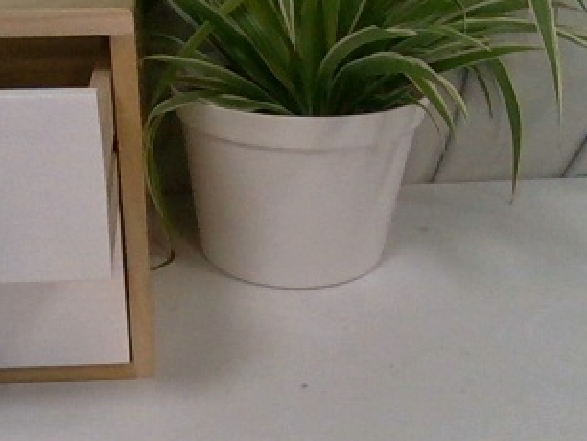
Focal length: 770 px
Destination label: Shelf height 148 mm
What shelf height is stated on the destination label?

148 mm

Of pixel 16,359 and pixel 4,181, which lies nearer to the camera?

pixel 4,181

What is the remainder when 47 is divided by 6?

5

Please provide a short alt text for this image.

A leafy potted plant beside a small wooden unit on a white surface.

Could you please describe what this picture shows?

The picture shows a green plant with pale-edged leaves in a white pot, next to a wooden-framed unit with white drawer fronts, one of which is pulled out.

If I drew a straight line from pixel 4,181 to the drawer near 12,148, how long would it be in meters?

0.014

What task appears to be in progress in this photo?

Possibly opening or closing a drawer

